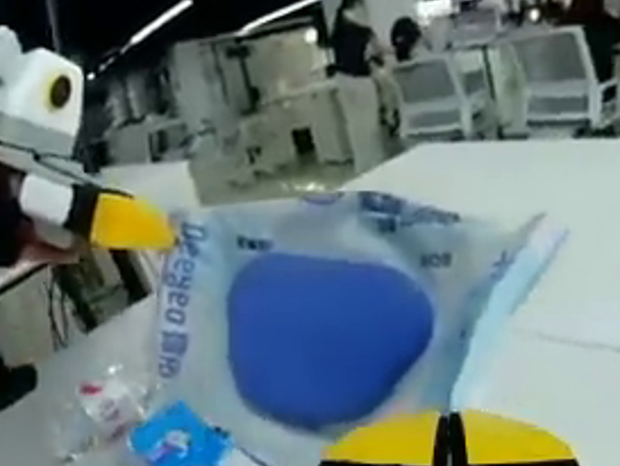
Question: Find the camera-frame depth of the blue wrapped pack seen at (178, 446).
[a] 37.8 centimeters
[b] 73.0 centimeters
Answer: a

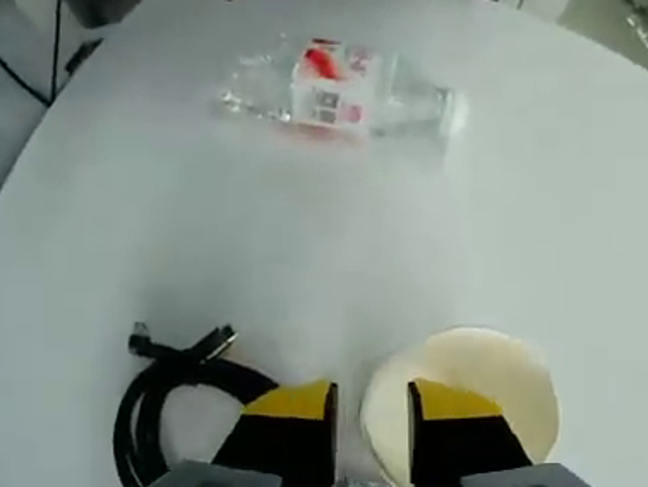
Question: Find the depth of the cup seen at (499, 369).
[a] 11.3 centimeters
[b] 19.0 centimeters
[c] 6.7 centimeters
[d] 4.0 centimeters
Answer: a

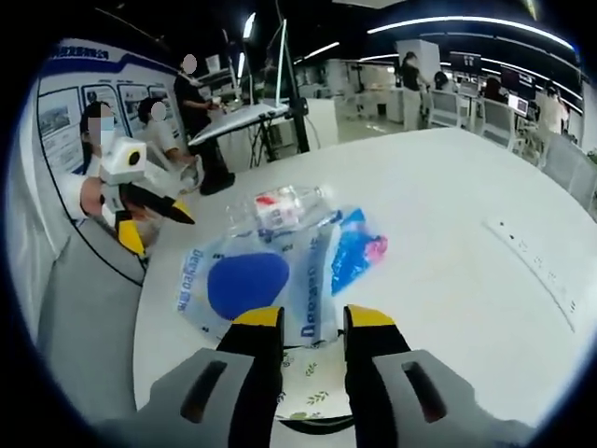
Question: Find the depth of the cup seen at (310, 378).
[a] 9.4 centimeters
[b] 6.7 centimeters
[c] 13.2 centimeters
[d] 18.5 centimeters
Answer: c

